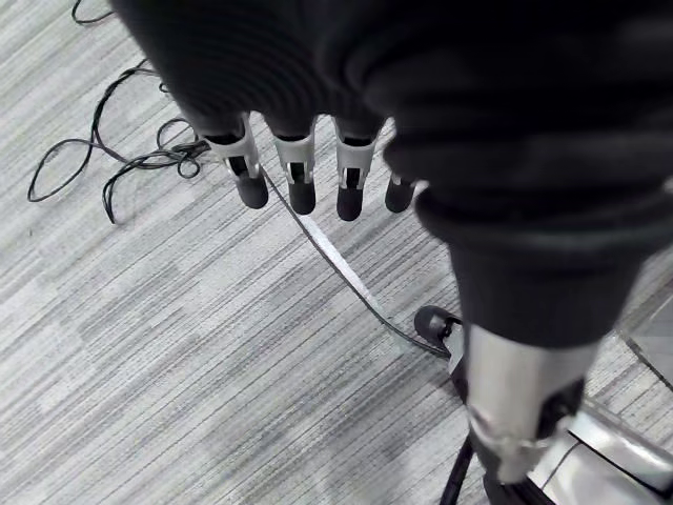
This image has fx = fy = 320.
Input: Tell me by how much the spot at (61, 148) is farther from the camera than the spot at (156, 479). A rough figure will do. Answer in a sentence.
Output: The extra depth of the spot at (61, 148) over the spot at (156, 479) is 0.15 m.
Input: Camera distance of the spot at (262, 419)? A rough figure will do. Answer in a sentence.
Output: The spot at (262, 419) has a depth from the camera of 0.53 m.
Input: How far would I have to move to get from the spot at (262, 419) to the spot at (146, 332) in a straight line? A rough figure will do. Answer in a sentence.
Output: The vector from the spot at (262, 419) to the spot at (146, 332) has a length of 0.27 m.
